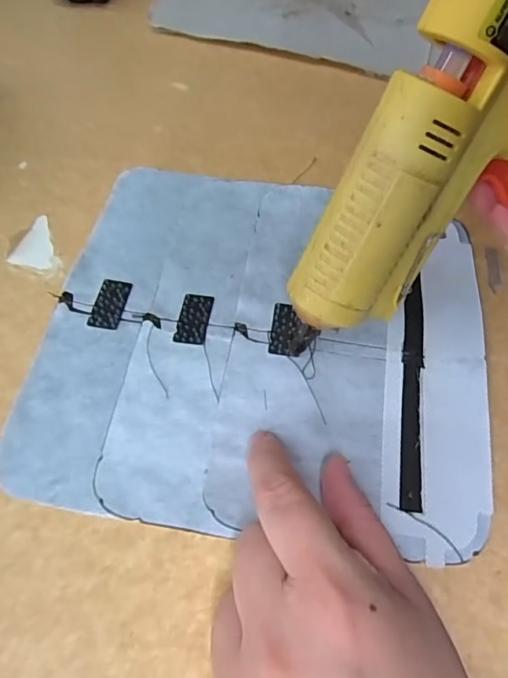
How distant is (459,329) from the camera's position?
260 millimetres

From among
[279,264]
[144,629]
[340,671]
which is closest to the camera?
[340,671]

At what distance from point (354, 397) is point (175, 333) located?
9.7 centimetres

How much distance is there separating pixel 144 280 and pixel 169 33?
22.5cm

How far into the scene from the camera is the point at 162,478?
23.4cm

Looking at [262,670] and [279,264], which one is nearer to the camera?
[262,670]

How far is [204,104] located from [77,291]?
0.551ft

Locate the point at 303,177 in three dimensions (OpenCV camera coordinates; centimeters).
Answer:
(3.3, -10.7, 31.2)

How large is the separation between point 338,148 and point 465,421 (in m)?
0.19

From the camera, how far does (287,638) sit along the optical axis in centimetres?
16.1

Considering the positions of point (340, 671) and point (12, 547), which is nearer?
point (340, 671)

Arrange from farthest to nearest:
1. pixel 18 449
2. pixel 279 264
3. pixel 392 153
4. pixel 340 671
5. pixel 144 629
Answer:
pixel 279 264 → pixel 18 449 → pixel 144 629 → pixel 392 153 → pixel 340 671

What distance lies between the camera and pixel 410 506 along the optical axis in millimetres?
227

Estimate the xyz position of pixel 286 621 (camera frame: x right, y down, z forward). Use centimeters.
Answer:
(1.1, 8.6, 16.4)

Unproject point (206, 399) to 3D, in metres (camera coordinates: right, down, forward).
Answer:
(-0.022, 0.028, 0.249)

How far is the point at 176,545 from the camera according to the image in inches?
8.89

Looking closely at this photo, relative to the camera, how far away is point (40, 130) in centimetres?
33.4

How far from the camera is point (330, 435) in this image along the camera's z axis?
0.24 meters

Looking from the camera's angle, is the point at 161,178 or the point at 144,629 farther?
the point at 161,178

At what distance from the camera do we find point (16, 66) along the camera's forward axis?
358 mm

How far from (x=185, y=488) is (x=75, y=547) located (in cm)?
5.0

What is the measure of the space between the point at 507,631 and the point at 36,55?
45.6 cm

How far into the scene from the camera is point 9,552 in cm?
22.5
